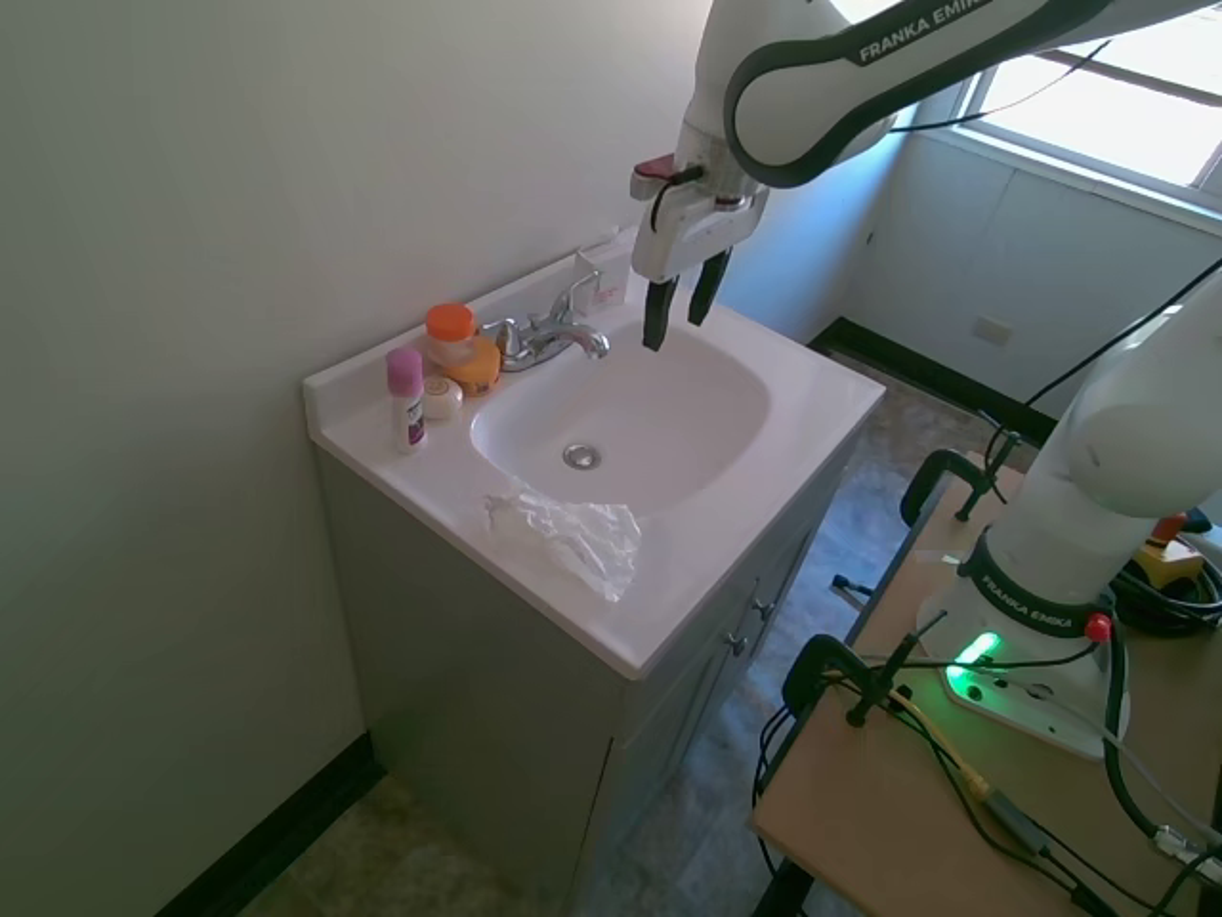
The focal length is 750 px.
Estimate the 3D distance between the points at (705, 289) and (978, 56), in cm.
38.2
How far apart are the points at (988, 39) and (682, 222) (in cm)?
27.0
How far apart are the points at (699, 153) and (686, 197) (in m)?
0.041
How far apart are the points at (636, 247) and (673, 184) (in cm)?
6.5
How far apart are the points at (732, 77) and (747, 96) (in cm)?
9.7
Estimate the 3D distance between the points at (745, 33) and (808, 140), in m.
0.139
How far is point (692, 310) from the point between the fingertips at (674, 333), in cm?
4.2
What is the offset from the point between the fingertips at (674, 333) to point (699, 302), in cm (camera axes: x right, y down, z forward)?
2.9, -3.6, 1.0
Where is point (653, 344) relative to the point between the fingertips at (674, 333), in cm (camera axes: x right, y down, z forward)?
-2.5, 1.8, -3.7
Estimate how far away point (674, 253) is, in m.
0.692
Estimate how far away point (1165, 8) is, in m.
0.466
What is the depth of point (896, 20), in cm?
48.8
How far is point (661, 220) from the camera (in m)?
0.667
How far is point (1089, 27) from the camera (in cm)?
46.8
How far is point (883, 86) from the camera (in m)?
0.507
